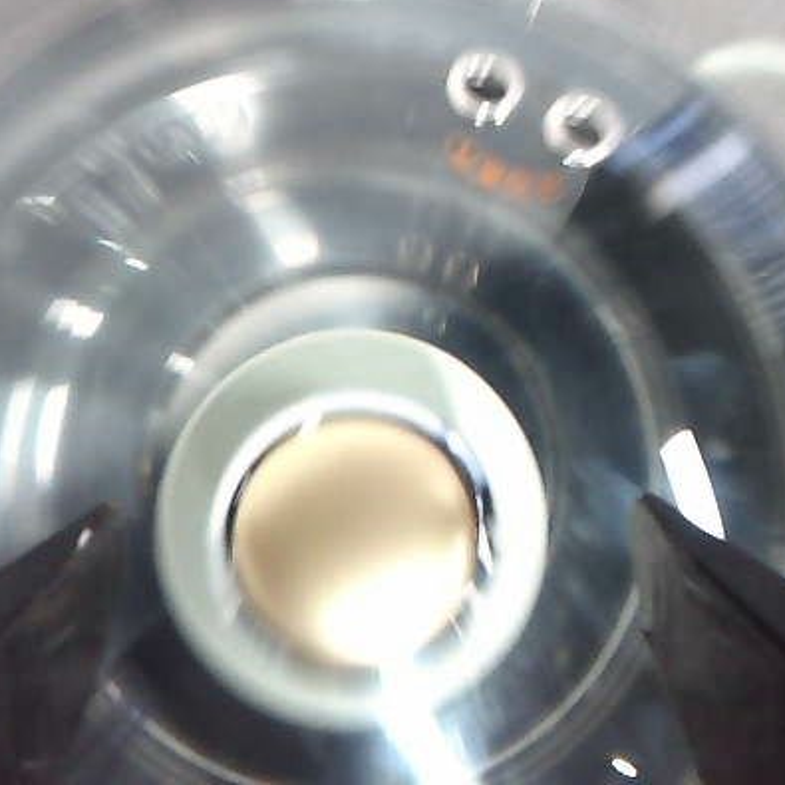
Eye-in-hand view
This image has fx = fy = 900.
So how far is the knob at (350,523) from the lid at (326,370)?
Answer:
1.0 in
will need to grip the knob at (350,523), how wide is it
Answer:
1.5 in
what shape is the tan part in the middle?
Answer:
it's round, like a disc.
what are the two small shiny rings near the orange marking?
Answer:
small holes with metallic-looking rims
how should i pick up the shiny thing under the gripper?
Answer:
gently, by the middle part
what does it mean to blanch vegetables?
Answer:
boil briefly, then cool in ice water
